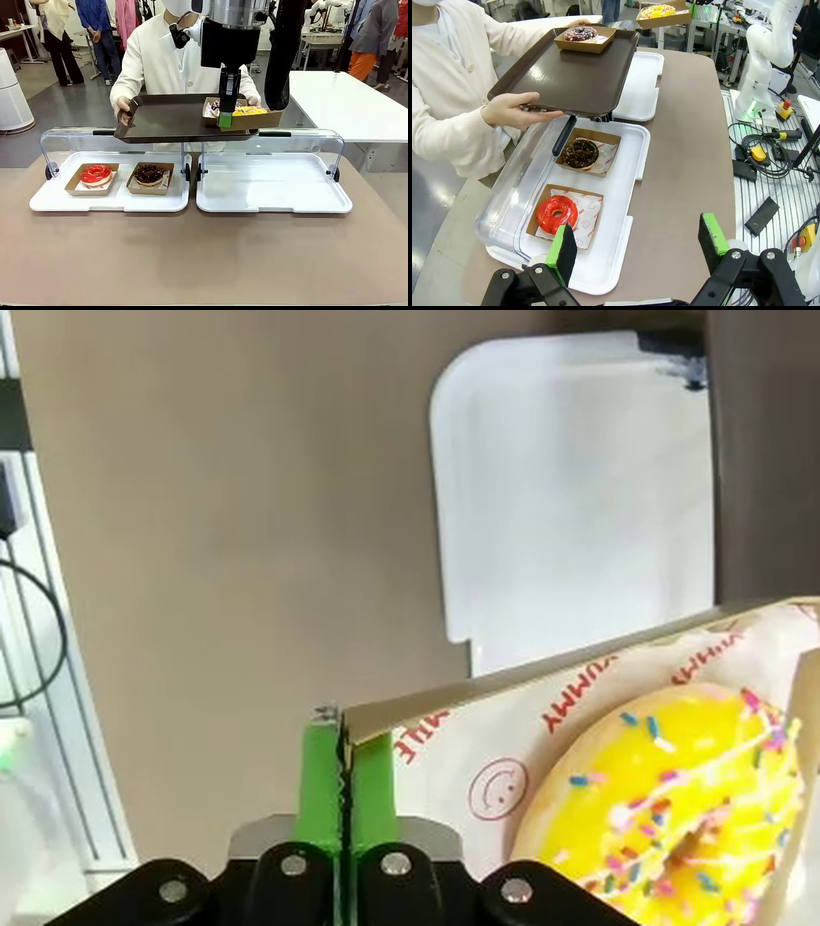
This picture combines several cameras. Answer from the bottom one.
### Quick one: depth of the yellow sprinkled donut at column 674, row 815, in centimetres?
17.7 centimetres.

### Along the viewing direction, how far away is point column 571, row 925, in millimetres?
99 millimetres.

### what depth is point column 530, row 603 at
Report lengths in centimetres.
51.0 centimetres.

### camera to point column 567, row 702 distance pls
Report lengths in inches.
6.9 inches.

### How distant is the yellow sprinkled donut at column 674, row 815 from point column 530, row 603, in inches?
13.3 inches.

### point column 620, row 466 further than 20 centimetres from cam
Yes.

